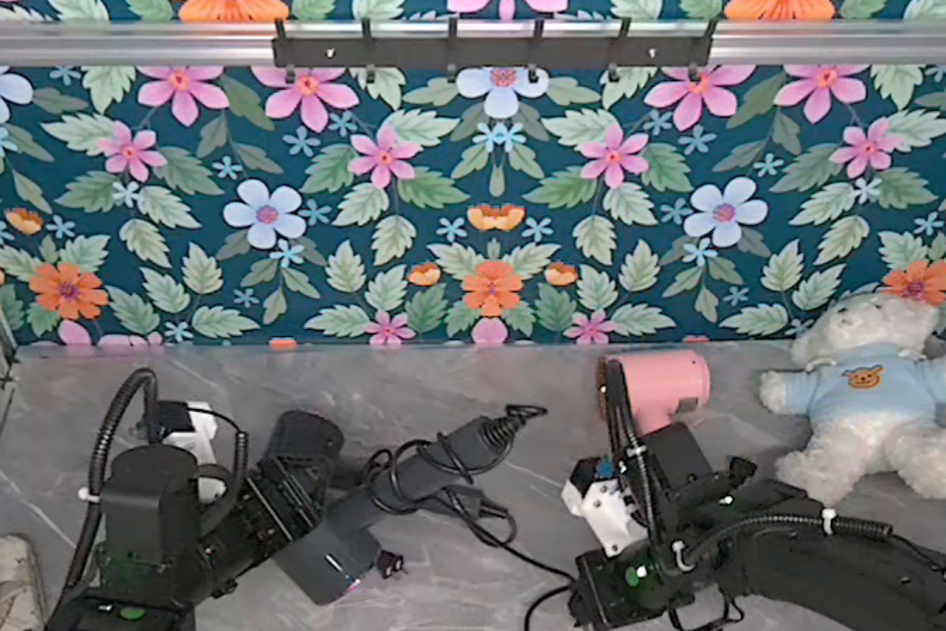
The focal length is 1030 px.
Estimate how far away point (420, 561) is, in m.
1.045
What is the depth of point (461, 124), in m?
1.038
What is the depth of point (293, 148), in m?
1.057
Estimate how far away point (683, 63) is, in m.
0.944
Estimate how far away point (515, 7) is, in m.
0.940
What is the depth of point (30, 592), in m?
0.983
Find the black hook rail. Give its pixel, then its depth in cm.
(367, 52), 93.4 cm
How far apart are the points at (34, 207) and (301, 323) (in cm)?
32.0
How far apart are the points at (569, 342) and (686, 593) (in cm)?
51.5
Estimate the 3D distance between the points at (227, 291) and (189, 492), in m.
0.559
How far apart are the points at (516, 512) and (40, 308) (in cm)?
61.6
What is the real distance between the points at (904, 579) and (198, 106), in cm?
77.9
